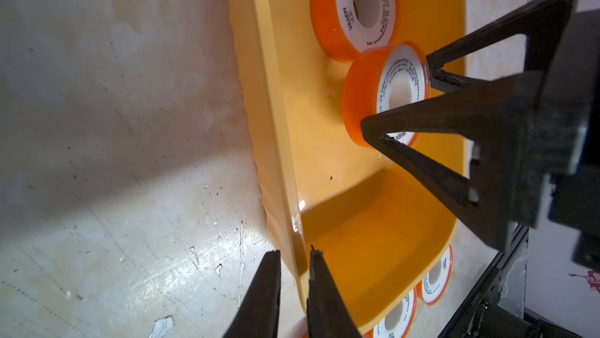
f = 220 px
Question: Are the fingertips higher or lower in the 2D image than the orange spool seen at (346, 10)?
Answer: lower

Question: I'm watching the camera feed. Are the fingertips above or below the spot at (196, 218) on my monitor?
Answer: below

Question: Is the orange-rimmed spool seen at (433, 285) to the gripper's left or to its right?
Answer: right

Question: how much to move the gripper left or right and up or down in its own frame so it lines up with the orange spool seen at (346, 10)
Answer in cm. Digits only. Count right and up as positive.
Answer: (+3.8, +9.2)

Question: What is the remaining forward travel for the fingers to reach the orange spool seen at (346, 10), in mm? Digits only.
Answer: 108

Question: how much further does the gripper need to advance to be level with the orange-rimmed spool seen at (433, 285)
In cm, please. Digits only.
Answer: 9.7

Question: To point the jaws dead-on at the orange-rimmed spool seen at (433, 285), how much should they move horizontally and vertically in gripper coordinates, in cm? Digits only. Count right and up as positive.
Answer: (+16.6, -17.0)

